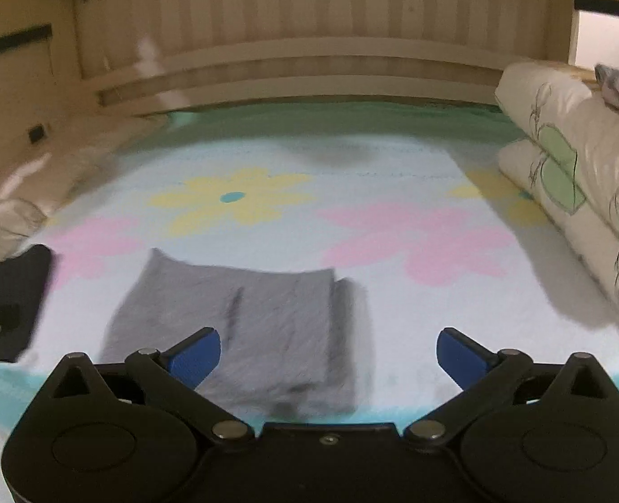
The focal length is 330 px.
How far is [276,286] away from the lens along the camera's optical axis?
1.364 feet

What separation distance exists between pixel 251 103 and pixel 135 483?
1275 millimetres

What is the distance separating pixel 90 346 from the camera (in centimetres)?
37.0

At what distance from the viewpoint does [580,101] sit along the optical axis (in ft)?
1.070

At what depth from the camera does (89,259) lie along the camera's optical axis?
0.535 meters

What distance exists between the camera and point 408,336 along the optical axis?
34.5 centimetres

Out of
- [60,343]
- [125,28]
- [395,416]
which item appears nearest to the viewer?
[395,416]

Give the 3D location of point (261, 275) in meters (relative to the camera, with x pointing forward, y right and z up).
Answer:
(0.439, -0.063, -0.031)

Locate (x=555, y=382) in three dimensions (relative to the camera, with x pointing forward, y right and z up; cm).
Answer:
(6.4, 6.3, -3.3)

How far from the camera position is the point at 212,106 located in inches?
46.19

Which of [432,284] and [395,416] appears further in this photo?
[432,284]

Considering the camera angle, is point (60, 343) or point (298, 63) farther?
point (298, 63)

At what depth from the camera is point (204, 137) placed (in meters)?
0.955

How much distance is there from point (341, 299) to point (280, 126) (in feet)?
2.316

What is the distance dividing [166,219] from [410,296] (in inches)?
18.37

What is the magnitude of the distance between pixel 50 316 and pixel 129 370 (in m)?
0.523

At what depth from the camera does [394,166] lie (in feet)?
2.242

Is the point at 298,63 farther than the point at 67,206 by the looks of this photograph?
Yes

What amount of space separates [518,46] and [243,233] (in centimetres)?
114.6

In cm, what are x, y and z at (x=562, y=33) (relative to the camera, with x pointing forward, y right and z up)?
(69.6, 82.9, 75.4)

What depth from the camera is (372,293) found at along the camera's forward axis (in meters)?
0.402

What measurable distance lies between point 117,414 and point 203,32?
4.401 ft

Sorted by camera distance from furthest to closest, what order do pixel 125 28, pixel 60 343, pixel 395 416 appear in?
pixel 125 28
pixel 60 343
pixel 395 416
